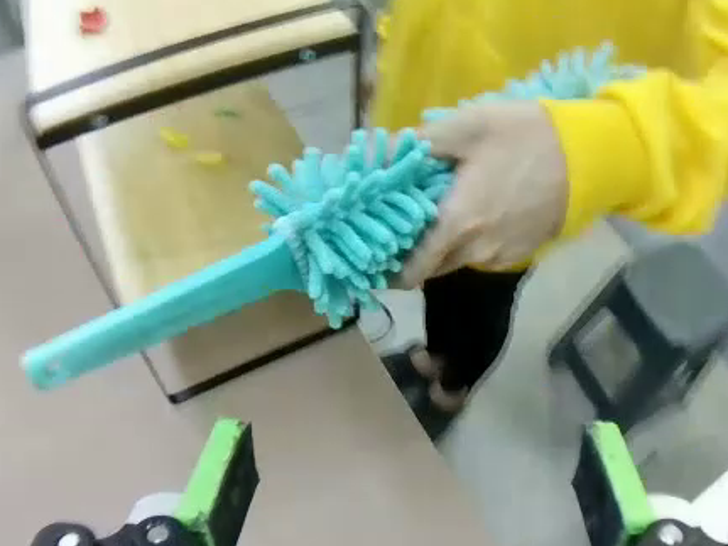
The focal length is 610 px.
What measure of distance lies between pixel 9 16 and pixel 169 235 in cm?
236.5

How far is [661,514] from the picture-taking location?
9.6 centimetres

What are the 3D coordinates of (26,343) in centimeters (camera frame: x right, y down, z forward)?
(-37.3, 8.1, 60.2)

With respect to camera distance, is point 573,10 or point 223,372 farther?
point 223,372

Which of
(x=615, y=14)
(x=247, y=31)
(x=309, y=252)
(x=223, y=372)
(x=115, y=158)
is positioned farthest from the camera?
(x=223, y=372)

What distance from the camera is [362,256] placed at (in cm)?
30.3

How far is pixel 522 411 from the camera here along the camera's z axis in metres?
1.522

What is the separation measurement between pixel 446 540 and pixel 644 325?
85.0 centimetres

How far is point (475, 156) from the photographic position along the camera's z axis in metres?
0.322

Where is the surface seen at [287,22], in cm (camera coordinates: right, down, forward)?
(-4.7, -15.3, 35.1)

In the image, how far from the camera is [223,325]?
62.2 cm

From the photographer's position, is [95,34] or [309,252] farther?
[95,34]

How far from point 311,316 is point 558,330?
3.933 feet

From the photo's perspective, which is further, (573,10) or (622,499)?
(573,10)

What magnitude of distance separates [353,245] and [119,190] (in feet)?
1.010

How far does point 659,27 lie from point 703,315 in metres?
0.842

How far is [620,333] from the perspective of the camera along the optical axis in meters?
1.570

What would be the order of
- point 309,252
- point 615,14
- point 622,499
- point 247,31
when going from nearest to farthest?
point 622,499, point 309,252, point 247,31, point 615,14

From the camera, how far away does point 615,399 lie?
1300 millimetres

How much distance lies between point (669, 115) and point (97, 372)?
1.852 feet

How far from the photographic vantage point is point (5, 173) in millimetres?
761

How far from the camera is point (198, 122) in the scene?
0.569m

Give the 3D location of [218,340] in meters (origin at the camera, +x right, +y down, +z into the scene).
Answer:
(-0.149, 0.070, 0.612)
